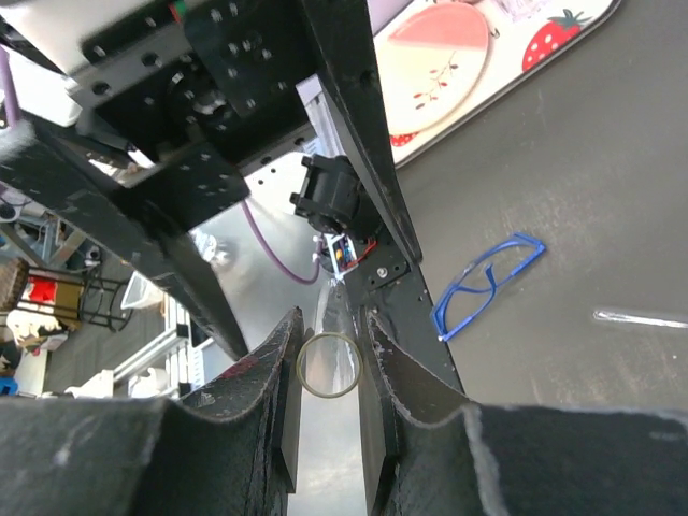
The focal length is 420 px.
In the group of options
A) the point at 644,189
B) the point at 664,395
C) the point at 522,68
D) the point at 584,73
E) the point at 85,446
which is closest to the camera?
the point at 85,446

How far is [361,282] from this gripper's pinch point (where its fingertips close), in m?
0.44

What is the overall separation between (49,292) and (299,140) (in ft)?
11.32

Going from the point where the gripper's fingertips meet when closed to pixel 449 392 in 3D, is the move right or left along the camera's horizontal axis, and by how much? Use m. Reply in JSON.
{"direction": "right", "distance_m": 0.023}

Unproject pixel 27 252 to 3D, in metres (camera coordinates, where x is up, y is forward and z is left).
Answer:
(0.069, 3.015, 2.293)

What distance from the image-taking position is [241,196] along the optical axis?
216mm

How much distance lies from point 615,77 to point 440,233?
25.0 cm

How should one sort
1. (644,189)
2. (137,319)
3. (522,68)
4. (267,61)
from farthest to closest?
(137,319) > (522,68) > (644,189) > (267,61)

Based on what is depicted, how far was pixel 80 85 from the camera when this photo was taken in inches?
5.58

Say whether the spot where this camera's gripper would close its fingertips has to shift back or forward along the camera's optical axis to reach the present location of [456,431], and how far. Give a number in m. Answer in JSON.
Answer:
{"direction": "back", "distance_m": 0.116}

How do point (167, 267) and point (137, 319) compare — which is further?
point (137, 319)

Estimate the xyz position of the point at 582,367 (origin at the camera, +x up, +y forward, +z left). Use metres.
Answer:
(-0.101, 0.398, -0.227)

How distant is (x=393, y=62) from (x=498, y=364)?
0.47 meters

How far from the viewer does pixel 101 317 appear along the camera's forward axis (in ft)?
9.66

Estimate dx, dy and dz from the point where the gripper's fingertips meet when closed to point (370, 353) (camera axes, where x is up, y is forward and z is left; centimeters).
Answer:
(-0.2, -4.6, -1.0)

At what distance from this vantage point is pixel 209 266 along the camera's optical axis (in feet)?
0.70

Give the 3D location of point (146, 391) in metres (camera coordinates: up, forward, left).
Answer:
(-0.272, 0.874, 0.412)

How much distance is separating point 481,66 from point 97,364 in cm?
307.8

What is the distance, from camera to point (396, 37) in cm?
66.1

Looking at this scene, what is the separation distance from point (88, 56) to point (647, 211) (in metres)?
0.45

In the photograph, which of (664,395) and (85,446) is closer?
(85,446)

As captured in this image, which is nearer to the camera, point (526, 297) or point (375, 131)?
point (375, 131)

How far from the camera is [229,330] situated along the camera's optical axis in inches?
7.39

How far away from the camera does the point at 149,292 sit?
231.2 cm

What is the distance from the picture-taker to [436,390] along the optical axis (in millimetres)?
81

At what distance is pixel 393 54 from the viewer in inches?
25.79

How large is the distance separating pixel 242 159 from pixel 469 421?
0.648 feet
